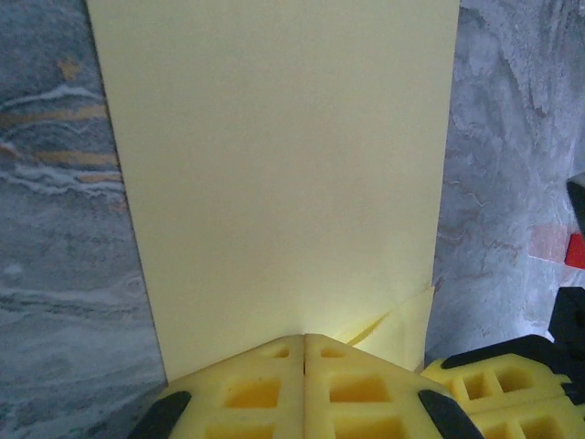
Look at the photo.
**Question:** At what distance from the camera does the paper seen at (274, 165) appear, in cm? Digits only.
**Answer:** 8

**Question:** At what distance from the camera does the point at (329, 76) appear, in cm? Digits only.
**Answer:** 8

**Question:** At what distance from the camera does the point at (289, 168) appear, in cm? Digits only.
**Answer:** 8

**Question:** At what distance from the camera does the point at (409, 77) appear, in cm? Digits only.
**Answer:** 10

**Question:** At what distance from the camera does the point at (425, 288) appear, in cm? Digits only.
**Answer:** 14

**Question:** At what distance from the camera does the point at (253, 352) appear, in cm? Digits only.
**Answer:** 8

